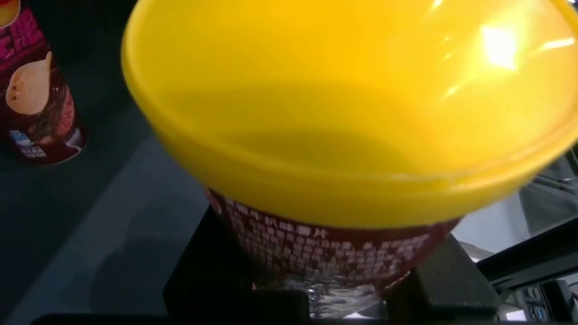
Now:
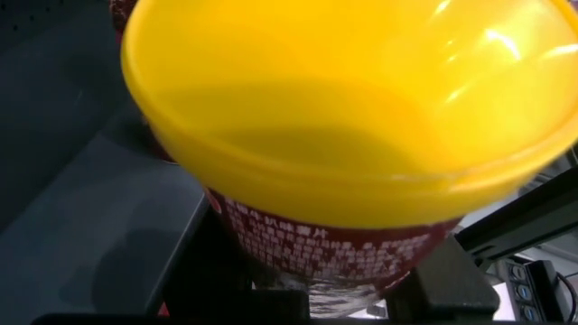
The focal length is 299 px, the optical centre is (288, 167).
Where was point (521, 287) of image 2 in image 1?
[537, 308]
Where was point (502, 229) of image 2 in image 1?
[521, 265]
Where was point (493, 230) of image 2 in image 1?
[511, 265]
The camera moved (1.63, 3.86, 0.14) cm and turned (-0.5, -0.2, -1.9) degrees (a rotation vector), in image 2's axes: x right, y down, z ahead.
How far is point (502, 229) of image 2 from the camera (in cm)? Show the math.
In image 1: (521, 265)
Lens distortion: small
With the camera's turn undone = (521, 265) rotated by (0.5, 0.2, 1.9) degrees = (519, 270)
Disparity in y = 270 − 229 = 41 px
Pixels from centre = 270 − 167 = 103 px
Depth = (focal length × move down − pixels from centre × move ahead) ÷ disparity = (299 × 3.86 − 103 × 0.14) ÷ 41 = (1154.14 − 14.42) ÷ 41 = 1139.72 ÷ 41 = 27.8 cm
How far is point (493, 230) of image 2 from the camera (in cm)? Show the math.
In image 1: (511, 265)
Lens distortion: small
With the camera's turn undone = (511, 265) rotated by (0.5, 0.2, 1.9) degrees = (509, 270)
Disparity in y = 270 − 230 = 40 px
Pixels from centre = 270 − 167 = 103 px
Depth = (focal length × move down − pixels from centre × move ahead) ÷ disparity = (299 × 3.86 − 103 × 0.14) ÷ 40 = (1154.14 − 14.42) ÷ 40 = 1139.72 ÷ 40 = 28.5 cm
